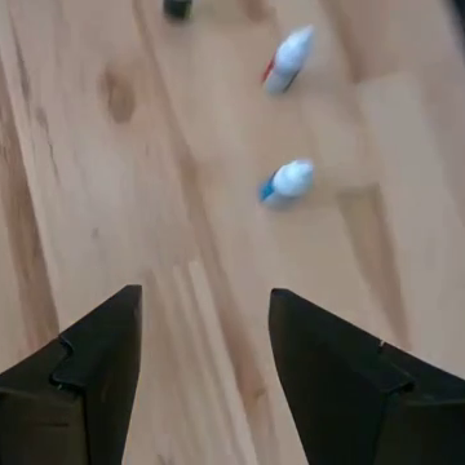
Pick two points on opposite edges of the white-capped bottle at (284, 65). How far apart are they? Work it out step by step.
Physical size ≈ 4.7 cm
Opposite edges: (268, 92), (310, 26)
Apparent size = √((310 - 268)² + (92 - 26)²) = 78 px
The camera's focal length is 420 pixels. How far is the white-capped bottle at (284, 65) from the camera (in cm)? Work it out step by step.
Distance from the camera = focal length · physical size / apparent size = 420 · 4.7 / 78 = 25.3 cm
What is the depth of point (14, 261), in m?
0.234
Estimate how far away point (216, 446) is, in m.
0.228
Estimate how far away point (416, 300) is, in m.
0.257
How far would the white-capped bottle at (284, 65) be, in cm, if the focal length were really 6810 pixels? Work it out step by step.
Distance from the camera = focal length · physical size / apparent size = 6810 · 4.7 / 78 = 410.3 cm
